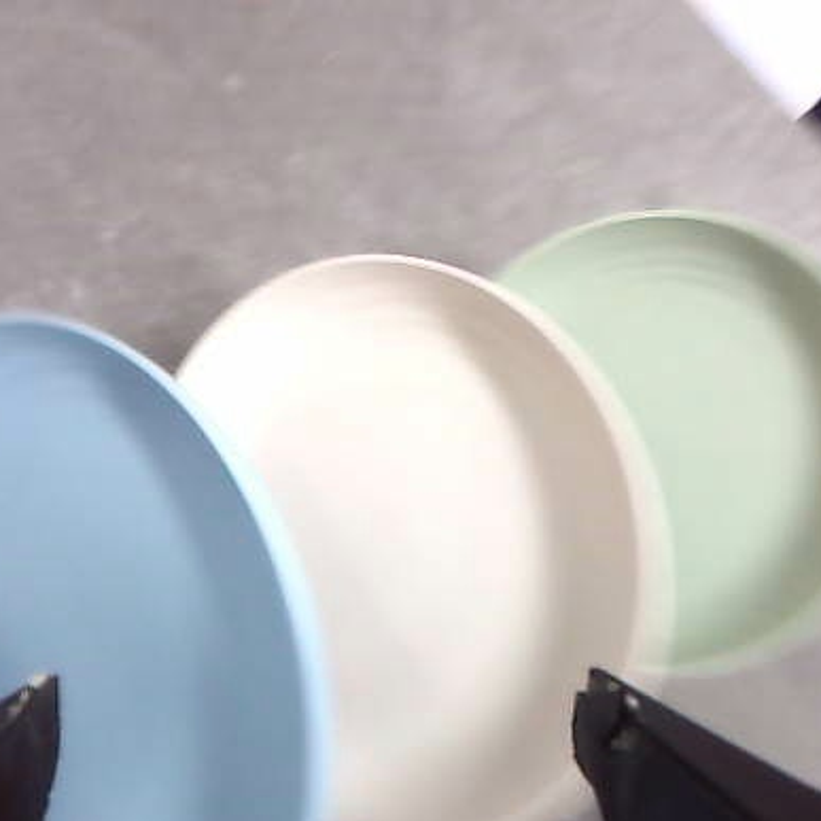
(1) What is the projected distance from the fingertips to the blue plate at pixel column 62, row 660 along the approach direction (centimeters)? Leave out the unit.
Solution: 13.1
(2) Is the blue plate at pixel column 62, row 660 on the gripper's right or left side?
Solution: left
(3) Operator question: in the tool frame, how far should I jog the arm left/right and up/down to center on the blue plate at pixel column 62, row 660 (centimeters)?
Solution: left by 7.5 / down by 6.7
